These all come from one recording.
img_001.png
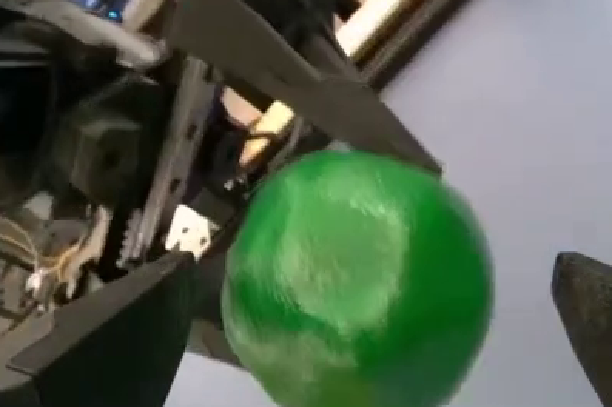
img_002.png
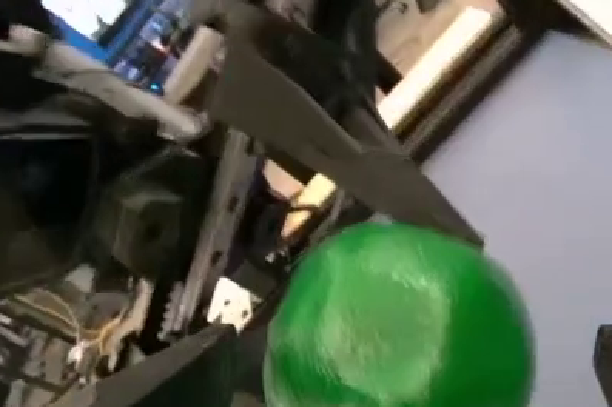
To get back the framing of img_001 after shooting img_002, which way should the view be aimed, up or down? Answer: down
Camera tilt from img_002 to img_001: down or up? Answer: down
